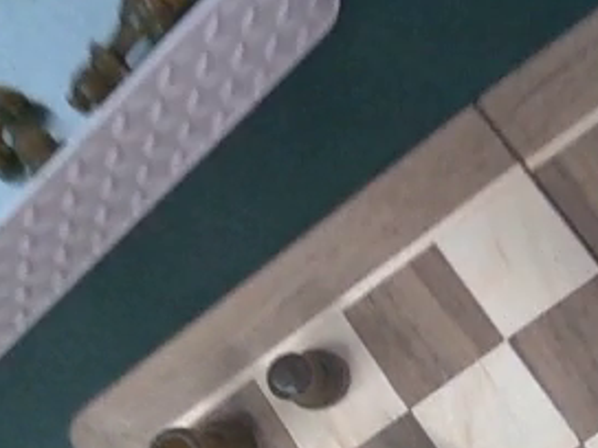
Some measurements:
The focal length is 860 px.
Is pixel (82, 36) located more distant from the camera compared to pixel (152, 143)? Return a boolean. True
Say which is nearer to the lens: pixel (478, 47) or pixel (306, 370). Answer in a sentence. Comparing how far pixel (478, 47) and pixel (306, 370) are from the camera, the nearer is pixel (306, 370).
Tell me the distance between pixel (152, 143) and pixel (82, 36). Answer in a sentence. A string stretched from pixel (152, 143) to pixel (82, 36) would measure 0.065m.
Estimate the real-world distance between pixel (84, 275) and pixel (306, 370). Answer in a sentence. Taking depth into account, pixel (84, 275) and pixel (306, 370) are 0.107m apart.
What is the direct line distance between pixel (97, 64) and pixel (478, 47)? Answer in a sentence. The real-world distance between pixel (97, 64) and pixel (478, 47) is approximately 0.114m.
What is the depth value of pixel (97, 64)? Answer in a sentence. The distance between the lens and pixel (97, 64) is 0.272m.
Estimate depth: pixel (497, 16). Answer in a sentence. Pixel (497, 16) has a depth from the camera of 0.252m.
